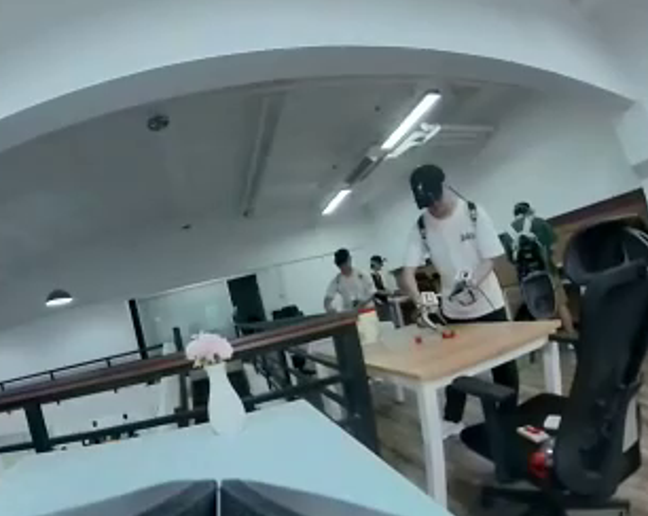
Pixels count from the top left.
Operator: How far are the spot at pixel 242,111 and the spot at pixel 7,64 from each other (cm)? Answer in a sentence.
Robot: Measured point to point, the spot at pixel 242,111 and the spot at pixel 7,64 are 274.7 centimetres apart.
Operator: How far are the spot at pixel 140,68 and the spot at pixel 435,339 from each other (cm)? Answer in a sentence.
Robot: Measured point to point, the spot at pixel 140,68 and the spot at pixel 435,339 are 184.1 centimetres apart.
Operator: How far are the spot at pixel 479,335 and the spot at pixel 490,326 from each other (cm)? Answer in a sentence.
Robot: Measured point to point, the spot at pixel 479,335 and the spot at pixel 490,326 are 17.6 centimetres apart.
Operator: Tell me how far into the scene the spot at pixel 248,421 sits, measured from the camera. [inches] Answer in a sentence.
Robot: Looking through the camera, the spot at pixel 248,421 is about 32.4 inches away.
